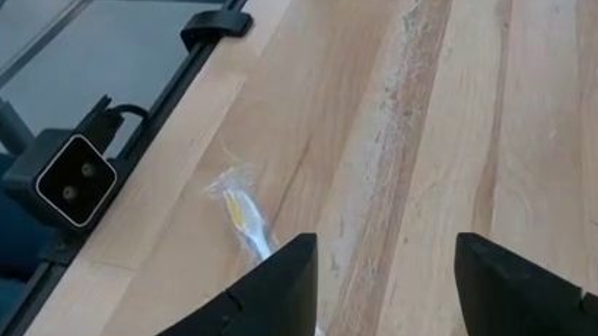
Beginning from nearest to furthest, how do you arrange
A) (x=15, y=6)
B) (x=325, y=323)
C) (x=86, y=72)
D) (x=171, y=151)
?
(x=325, y=323) → (x=171, y=151) → (x=86, y=72) → (x=15, y=6)

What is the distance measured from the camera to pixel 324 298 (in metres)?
0.238

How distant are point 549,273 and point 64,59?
188.4 centimetres

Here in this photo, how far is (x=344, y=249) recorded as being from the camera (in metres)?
0.254

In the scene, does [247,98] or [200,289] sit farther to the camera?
[247,98]

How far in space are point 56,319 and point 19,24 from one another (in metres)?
2.019

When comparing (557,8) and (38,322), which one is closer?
(38,322)

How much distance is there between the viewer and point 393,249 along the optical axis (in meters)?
0.248

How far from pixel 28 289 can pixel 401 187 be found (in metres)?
0.221

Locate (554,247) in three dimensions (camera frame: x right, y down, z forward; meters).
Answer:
(0.130, 0.040, 0.228)

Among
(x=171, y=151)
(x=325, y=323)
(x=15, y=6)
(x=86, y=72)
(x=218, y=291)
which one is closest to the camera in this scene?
(x=325, y=323)

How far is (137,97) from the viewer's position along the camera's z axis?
0.362 m

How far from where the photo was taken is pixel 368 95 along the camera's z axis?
0.325 m

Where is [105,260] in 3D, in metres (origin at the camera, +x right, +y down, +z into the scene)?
(-0.111, 0.054, 0.281)

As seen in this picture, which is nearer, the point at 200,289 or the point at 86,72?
the point at 200,289

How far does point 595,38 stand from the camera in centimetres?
31.5

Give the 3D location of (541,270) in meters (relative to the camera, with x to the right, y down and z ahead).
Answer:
(0.043, 0.018, 0.080)

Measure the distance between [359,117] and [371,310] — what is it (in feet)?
0.437

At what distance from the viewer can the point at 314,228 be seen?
266 millimetres

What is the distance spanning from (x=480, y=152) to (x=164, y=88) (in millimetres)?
238

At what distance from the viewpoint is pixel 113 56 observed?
65.68 inches

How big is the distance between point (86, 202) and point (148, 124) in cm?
8.1

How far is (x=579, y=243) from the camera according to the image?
8.94 inches
